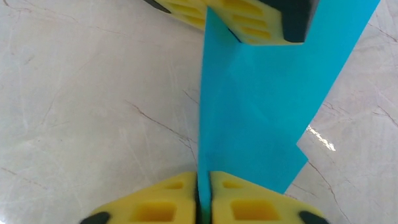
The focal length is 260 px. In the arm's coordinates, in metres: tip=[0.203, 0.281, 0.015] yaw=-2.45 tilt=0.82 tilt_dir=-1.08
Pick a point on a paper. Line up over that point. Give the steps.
Paper: at (268, 100)
Where the gripper would land: (199, 184)
Error right in the picture: about 0.032 m
Error up in the picture: about 0.035 m
Picture right, in the arm's axes = (cos(yaw), sin(yaw)) = (cos(-2.45), sin(-2.45)) = (-0.770, -0.638)
Picture up, in the arm's axes = (-sin(yaw), cos(yaw)) = (0.638, -0.770)
Move = error right * picture right + error up * picture up = 0.032 * (-0.770, -0.638) + 0.035 * (0.638, -0.770) = (-0.002, -0.047) m
New position = tip + move = (0.203, 0.281) + (-0.002, -0.047) = (0.201, 0.234) m
Length of the move = sqrt((-0.002)^2 + (-0.047)^2) = 0.047 m
Lined up before the move (within 0.02 m)? 0.047 >= 0.02, so no
